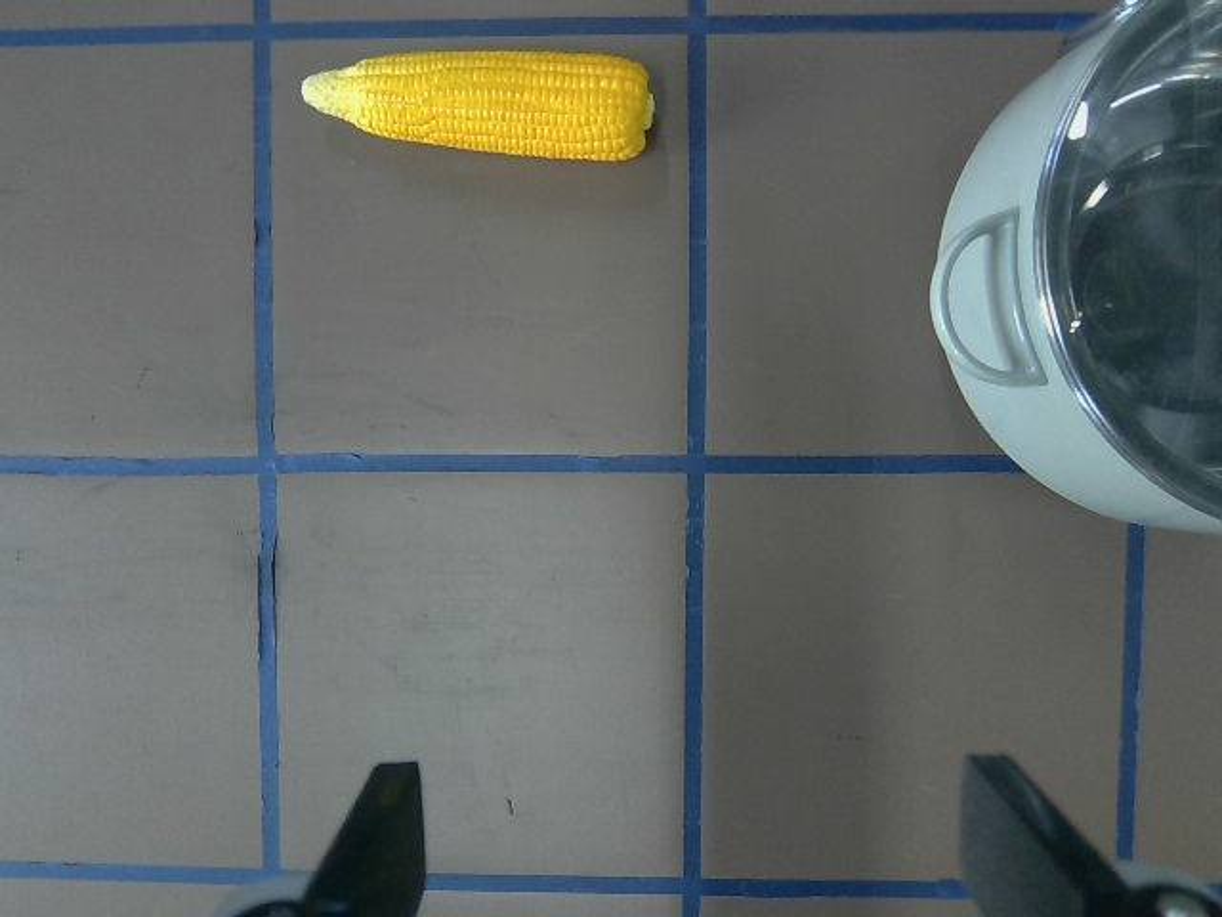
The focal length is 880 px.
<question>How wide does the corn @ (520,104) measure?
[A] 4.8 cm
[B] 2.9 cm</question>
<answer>A</answer>
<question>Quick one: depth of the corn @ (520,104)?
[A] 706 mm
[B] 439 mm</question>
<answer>B</answer>
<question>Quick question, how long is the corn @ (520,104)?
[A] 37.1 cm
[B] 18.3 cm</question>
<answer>B</answer>
